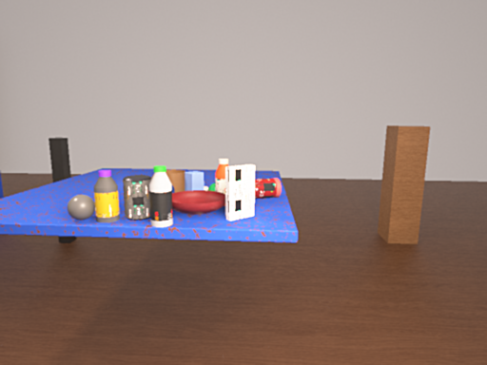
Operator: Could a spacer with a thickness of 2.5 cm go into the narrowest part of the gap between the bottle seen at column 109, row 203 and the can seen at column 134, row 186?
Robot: No
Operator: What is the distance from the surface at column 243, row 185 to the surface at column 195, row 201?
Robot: 20.8 cm
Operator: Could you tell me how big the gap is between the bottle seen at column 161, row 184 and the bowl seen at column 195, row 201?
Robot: 2.3 cm
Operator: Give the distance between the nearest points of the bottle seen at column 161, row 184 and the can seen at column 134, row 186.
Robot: 3.3 cm
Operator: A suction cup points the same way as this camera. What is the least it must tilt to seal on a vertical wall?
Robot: 11°
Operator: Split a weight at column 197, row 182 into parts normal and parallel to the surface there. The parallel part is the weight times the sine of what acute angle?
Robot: 90°
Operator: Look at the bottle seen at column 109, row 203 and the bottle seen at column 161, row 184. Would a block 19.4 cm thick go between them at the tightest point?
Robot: No
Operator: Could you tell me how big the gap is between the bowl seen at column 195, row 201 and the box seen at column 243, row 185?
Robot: 2.6 cm
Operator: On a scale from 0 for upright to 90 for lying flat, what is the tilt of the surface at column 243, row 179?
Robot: 0°
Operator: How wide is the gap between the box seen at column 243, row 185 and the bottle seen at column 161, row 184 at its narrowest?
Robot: 13.8 cm
